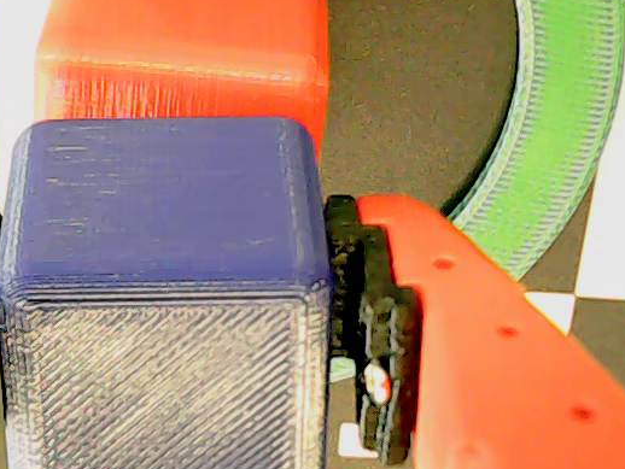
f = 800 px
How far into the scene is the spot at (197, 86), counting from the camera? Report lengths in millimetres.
Its depth is about 71 mm.

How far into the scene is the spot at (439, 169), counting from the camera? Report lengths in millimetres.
95 mm or so.

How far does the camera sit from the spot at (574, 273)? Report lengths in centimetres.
Its depth is about 9.9 cm.

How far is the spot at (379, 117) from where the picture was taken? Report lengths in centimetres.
Looks like 9.2 cm.

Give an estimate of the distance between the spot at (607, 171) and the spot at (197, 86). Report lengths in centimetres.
~5.1 cm

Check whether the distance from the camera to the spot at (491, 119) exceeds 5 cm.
Yes.

